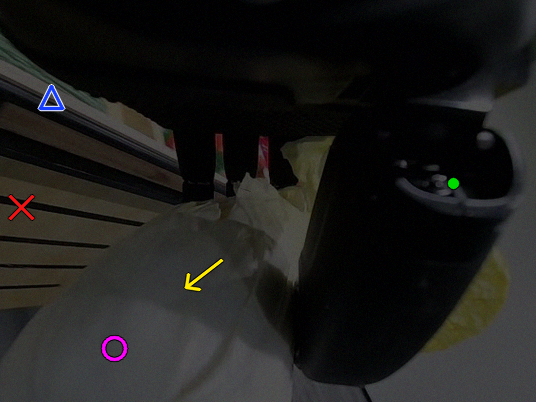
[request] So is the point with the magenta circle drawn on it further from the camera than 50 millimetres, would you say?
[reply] yes
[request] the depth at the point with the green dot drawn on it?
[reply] 51 millimetres
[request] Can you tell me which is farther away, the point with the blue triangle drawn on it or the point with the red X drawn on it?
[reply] the point with the red X drawn on it
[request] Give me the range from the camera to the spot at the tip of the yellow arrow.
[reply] 80 millimetres
